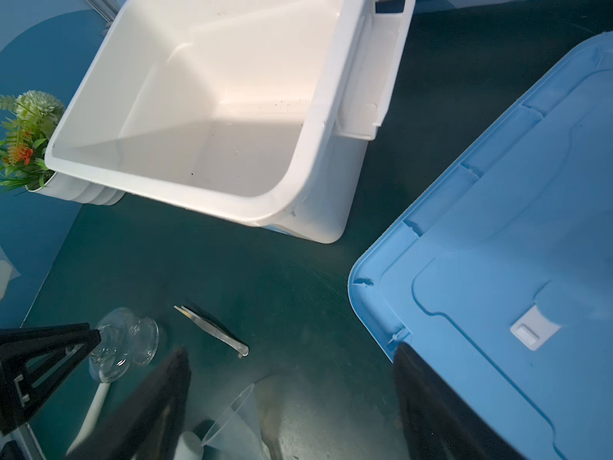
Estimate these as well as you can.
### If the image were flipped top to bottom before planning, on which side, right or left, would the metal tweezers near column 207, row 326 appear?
Left.

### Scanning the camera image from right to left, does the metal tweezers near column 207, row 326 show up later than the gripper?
Yes.

